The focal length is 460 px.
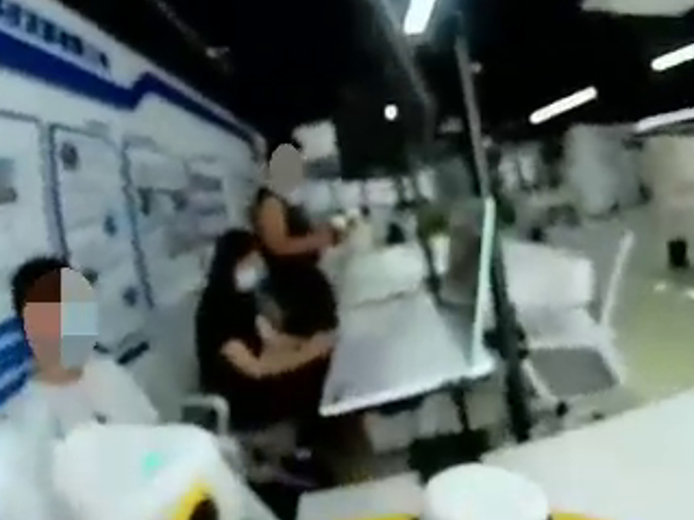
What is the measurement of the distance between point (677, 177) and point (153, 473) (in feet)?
16.00

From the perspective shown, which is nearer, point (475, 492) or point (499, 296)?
point (475, 492)

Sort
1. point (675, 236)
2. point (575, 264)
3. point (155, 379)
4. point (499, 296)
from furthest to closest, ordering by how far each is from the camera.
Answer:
point (675, 236), point (155, 379), point (575, 264), point (499, 296)

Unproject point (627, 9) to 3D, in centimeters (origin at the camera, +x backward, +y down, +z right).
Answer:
(-265.9, -200.6, 194.8)

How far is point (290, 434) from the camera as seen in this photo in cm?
179.9

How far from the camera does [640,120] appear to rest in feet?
13.34

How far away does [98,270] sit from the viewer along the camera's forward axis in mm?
2323

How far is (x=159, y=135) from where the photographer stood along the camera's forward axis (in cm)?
329.7

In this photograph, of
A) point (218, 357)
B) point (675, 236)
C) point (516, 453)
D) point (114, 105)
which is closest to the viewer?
point (516, 453)

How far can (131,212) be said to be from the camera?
2797mm

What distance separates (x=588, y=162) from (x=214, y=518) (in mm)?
5080

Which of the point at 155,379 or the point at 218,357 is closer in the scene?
the point at 218,357

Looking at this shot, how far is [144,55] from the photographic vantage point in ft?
10.15

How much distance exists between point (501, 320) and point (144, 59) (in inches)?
134.94

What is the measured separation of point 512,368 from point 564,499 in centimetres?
30.0

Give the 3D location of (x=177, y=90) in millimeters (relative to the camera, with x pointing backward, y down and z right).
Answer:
(-3647, -1460, -1543)

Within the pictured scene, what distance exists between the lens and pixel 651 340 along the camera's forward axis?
2.56 m

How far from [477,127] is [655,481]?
61.3 cm

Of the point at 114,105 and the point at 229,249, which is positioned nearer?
the point at 229,249

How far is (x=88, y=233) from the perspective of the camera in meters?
2.28

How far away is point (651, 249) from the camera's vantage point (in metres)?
4.04

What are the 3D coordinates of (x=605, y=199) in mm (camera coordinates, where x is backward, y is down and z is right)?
(-4316, -711, 2697)

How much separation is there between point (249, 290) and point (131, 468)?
175.2 centimetres
